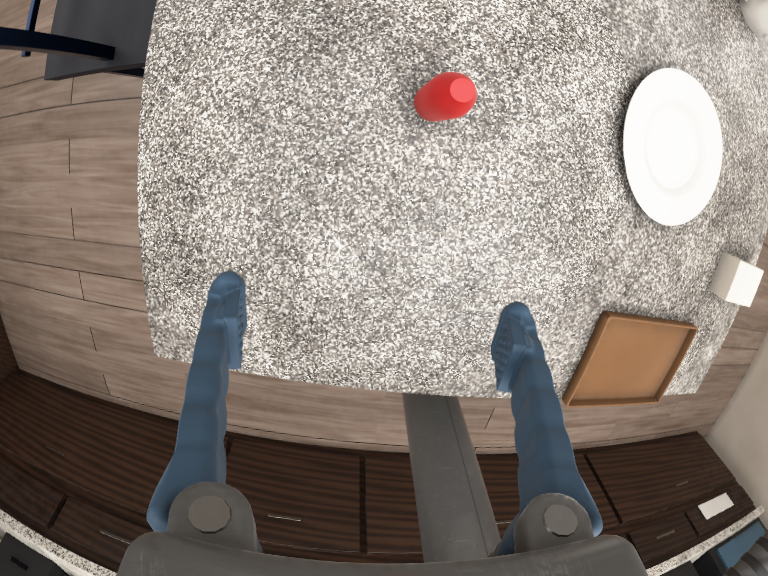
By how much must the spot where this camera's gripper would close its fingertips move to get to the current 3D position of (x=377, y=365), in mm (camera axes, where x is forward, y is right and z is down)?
(330, -4, 97)

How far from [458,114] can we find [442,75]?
3.7cm

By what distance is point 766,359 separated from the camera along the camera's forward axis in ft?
5.022

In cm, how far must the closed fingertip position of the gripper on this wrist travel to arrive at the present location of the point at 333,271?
27.6

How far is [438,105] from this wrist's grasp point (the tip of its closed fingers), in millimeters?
198

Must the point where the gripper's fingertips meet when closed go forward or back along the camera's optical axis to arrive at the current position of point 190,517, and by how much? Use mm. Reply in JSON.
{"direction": "back", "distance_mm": 122}

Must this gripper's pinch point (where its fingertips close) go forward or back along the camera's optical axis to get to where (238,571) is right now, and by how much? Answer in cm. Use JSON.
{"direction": "back", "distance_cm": 13.6}

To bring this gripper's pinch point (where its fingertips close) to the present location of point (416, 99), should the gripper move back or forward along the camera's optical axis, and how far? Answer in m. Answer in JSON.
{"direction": "forward", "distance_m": 0.168}

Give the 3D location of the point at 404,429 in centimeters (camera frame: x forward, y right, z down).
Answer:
(156.6, 9.4, 64.7)

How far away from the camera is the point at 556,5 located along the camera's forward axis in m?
0.311

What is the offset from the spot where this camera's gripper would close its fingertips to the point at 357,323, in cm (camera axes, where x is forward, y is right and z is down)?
(30.0, -3.0, 3.4)

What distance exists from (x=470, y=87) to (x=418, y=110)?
116 millimetres

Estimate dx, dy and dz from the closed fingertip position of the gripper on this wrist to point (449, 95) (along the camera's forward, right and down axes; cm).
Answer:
(7.5, 5.6, -16.3)

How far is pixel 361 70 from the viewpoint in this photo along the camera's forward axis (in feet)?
1.141

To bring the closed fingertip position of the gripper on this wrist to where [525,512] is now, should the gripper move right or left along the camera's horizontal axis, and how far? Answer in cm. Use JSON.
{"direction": "right", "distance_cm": 3.7}

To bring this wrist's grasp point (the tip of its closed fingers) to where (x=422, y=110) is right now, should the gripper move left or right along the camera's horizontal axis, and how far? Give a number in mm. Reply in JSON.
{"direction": "right", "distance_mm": 44}

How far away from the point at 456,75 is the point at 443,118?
0.056 meters

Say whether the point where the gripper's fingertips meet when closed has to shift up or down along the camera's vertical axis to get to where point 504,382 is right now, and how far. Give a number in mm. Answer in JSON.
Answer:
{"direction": "down", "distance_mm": 28}

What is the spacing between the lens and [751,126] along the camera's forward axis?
359mm

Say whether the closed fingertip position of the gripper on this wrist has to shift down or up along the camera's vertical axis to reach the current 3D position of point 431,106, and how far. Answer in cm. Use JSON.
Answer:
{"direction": "up", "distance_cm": 17.1}
